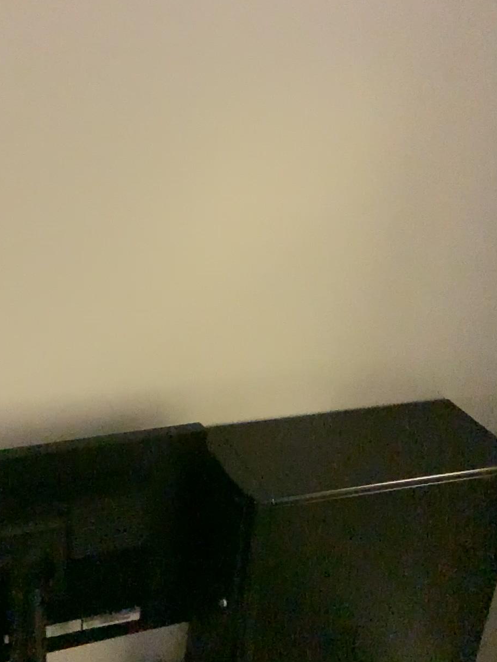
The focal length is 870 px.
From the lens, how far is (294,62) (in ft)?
3.82

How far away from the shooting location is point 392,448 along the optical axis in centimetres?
145

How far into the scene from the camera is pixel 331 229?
1.29 meters

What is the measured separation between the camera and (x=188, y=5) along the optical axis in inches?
42.5

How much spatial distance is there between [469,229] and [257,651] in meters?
0.76

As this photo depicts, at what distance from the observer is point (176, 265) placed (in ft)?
4.00

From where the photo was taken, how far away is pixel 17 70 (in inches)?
40.6

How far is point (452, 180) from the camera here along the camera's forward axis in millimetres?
1340

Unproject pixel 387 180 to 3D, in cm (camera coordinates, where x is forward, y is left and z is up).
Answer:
(129, -20, 22)

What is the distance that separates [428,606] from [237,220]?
0.79m

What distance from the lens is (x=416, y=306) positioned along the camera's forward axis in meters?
1.41

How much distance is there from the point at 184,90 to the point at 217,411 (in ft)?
1.62

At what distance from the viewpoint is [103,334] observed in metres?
1.22

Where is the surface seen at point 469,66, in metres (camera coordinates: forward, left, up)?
(1.27, -0.32, 0.38)

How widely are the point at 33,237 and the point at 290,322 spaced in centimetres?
42

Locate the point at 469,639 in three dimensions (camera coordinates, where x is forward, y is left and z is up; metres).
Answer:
(1.70, -0.43, -0.60)
